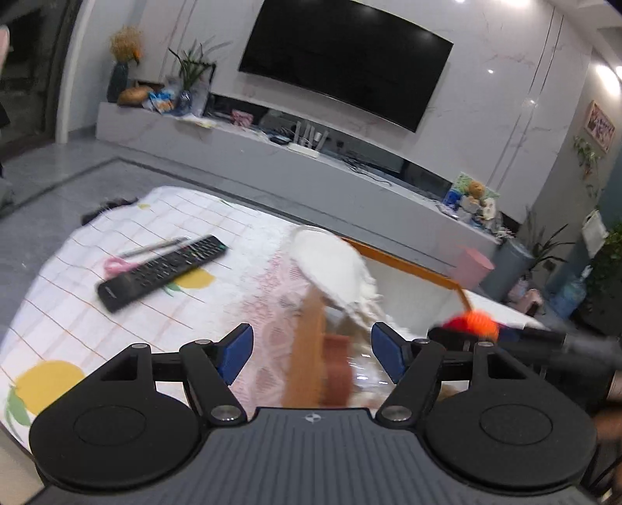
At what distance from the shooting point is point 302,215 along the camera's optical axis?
1.649m

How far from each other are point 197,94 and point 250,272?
70.53 inches

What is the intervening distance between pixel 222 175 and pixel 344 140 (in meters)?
0.814

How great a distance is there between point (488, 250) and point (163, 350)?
79.90 inches

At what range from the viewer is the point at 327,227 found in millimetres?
1651

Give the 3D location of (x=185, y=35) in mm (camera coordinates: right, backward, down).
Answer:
(-886, -1437, -1567)

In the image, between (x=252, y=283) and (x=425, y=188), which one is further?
(x=425, y=188)

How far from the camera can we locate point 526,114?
1.439m

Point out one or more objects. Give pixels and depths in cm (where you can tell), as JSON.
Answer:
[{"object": "black remote", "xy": [163, 272], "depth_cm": 35.5}, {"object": "orange-rimmed box", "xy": [404, 264], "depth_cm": 39.1}, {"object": "crocheted orange", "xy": [476, 322]}]

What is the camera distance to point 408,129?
5.206ft

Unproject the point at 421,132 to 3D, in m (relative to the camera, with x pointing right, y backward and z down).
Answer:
(0.710, -1.666, -0.826)

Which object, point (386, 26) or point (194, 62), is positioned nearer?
point (386, 26)

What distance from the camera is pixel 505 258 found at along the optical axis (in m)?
1.602

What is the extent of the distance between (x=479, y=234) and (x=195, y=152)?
75.50 inches

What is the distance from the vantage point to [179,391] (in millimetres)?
238

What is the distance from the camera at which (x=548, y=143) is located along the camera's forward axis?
1494mm

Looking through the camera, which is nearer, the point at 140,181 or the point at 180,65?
the point at 140,181

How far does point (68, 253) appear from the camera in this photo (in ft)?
1.081
